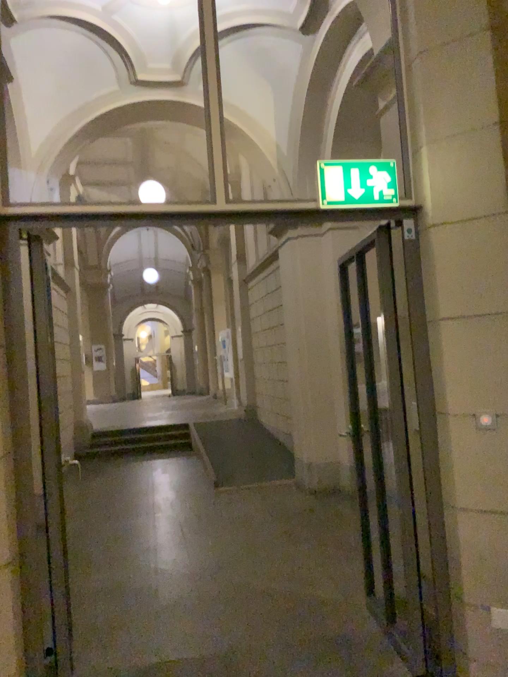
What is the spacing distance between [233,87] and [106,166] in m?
0.67

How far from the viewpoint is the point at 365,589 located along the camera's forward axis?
3.18 m

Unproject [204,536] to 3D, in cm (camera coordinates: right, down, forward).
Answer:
(-41, 171, 470)

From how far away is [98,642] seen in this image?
3068 mm

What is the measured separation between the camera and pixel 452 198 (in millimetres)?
2381

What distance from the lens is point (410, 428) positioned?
258 centimetres

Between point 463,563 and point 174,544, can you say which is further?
point 174,544

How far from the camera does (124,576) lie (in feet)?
13.1

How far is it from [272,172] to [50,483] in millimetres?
1637

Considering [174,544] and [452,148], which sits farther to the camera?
[174,544]

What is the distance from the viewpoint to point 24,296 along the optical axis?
90.8 inches

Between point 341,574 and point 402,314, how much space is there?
2.03 meters

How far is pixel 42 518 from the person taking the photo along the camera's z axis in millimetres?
2297

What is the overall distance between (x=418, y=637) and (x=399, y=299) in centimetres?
164

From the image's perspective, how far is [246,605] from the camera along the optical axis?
339cm

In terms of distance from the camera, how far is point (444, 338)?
8.03 feet

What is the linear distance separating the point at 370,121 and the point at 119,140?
4.86 feet

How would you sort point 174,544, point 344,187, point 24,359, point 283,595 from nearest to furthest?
point 24,359 < point 344,187 < point 283,595 < point 174,544

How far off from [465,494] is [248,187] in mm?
1600

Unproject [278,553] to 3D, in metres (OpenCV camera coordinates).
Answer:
(0.19, 1.66, 4.22)

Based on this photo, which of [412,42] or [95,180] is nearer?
[95,180]

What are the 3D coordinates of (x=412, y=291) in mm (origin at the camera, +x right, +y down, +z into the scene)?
(724, -182, 2562)

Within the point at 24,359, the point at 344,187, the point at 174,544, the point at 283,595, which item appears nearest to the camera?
the point at 24,359
